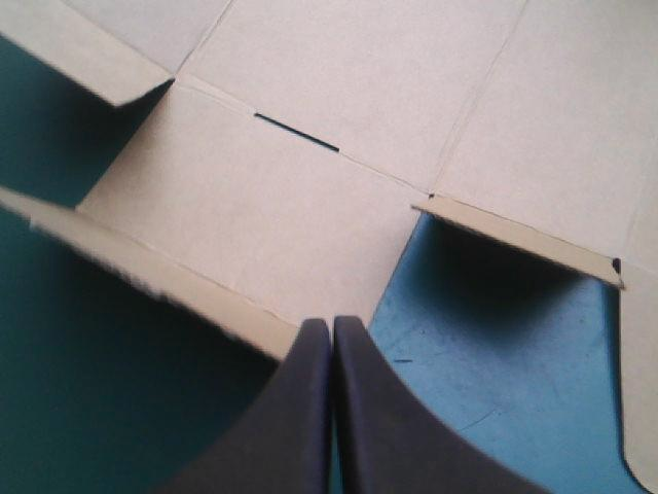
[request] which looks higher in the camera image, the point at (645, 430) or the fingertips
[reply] the fingertips
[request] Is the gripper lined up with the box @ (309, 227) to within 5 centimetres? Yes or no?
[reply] yes
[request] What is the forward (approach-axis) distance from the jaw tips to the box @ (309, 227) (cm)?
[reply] 16.5 centimetres
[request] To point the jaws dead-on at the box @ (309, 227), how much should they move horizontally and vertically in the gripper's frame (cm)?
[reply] 0.9 centimetres to the left and 3.3 centimetres down
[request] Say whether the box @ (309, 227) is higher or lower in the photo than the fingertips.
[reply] higher
